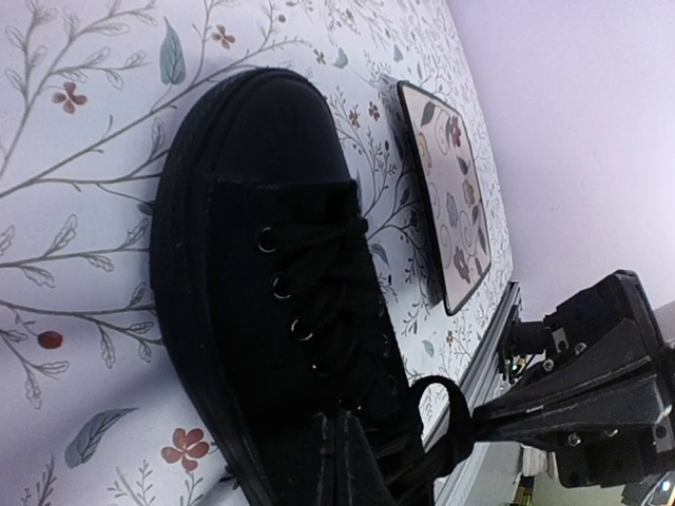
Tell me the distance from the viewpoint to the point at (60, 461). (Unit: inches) 3.0
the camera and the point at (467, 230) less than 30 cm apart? No
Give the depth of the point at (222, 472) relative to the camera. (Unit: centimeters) 12.2
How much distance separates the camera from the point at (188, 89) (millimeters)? 134
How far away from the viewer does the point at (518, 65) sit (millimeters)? 657
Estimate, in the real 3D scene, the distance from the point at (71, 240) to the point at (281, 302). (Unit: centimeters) 7.2
